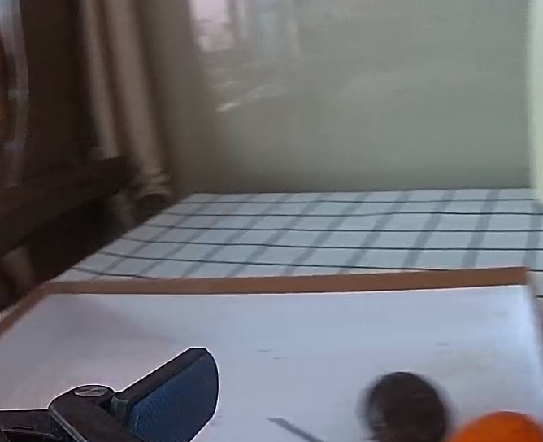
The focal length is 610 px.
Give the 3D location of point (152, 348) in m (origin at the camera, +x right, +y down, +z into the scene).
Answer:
(-0.083, 0.085, 0.401)

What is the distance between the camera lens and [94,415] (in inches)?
3.65

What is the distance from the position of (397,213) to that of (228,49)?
0.316 meters

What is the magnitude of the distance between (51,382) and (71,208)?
335mm

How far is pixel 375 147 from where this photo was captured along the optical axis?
0.688 meters

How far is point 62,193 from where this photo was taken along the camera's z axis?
0.668m

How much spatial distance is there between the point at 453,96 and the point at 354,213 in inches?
6.75

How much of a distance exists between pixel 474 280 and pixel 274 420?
0.136 metres

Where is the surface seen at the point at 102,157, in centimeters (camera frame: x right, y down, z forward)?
(-22.9, -8.2, 79.2)

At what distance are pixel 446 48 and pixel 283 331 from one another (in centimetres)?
39.3

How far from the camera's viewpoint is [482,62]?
60.1 cm

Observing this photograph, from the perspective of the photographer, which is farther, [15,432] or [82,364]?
[82,364]

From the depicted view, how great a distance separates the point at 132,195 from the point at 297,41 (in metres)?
0.300

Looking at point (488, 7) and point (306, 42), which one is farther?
point (306, 42)

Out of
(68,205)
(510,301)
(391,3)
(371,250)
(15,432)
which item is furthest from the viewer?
(68,205)

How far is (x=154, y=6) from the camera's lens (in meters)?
0.767

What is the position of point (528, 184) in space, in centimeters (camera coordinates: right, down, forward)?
(27.6, -4.0, 61.6)

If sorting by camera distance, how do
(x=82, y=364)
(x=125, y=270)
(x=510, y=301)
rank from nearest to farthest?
(x=510, y=301) < (x=82, y=364) < (x=125, y=270)

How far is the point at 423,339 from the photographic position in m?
0.343

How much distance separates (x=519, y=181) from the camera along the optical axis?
0.619m

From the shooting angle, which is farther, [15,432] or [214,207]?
[214,207]

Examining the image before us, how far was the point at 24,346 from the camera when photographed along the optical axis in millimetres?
391

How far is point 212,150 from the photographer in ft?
2.610
